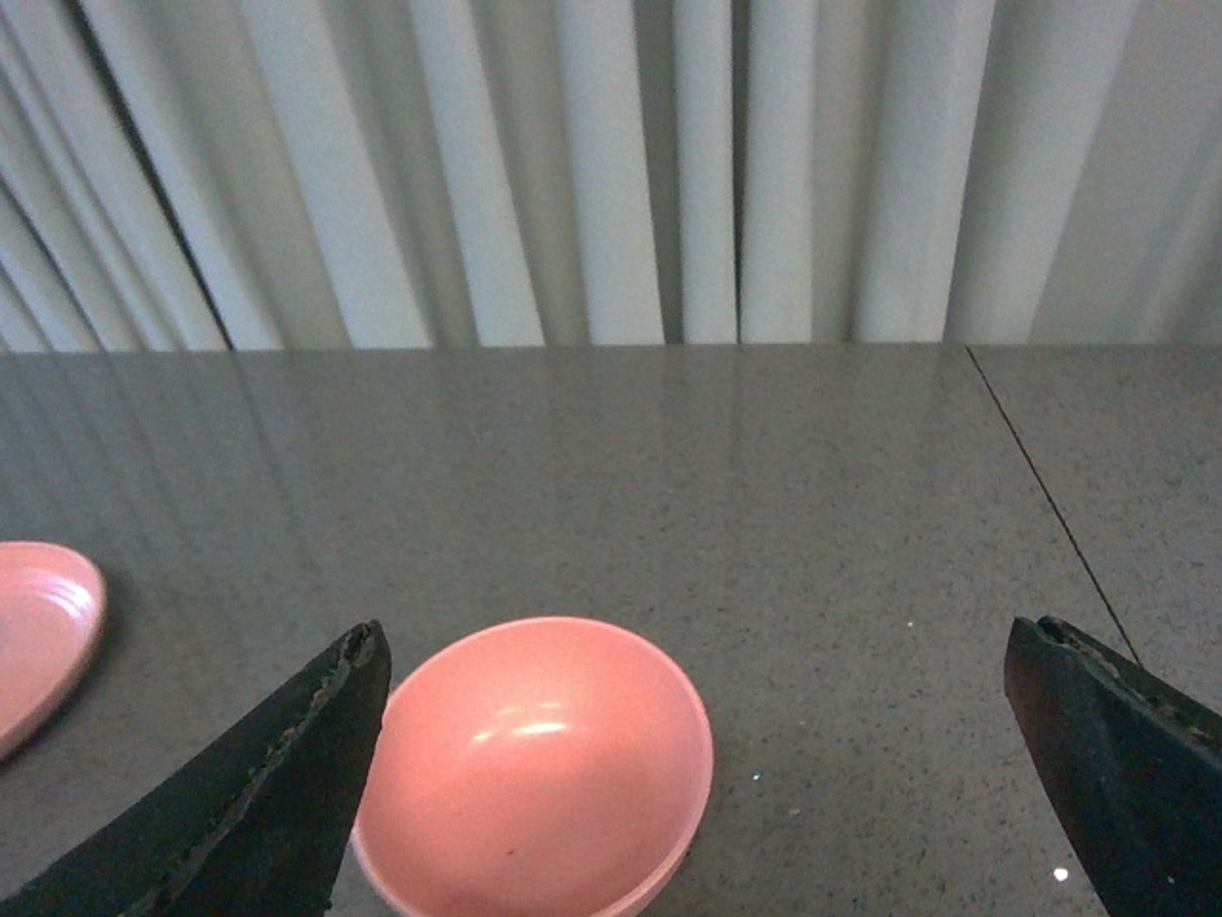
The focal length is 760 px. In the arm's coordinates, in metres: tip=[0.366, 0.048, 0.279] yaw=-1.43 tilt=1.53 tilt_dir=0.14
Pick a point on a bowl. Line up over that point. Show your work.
Bowl: at (541, 772)
Spot straight below the gripper: below the picture
Offset right in the picture: about -0.059 m
Offset up in the picture: about 0.140 m
Picture right, in the arm's axes = (cos(yaw), sin(yaw)) = (cos(-1.43), sin(-1.43)) = (0.140, -0.990)
Picture up, in the arm's axes = (-sin(yaw), cos(yaw)) = (0.990, 0.140)
Move = offset right * picture right + offset up * picture up = -0.059 * (0.140, -0.990) + 0.140 * (0.990, 0.140) = (0.130, 0.078) m
Target = tip + move = (0.366, 0.048) + (0.130, 0.078) = (0.496, 0.126) m
Length of the move = sqrt(0.130^2 + 0.078^2) = 0.152 m
Already lined up (within 0.02 m)? 0.152 >= 0.02, so no
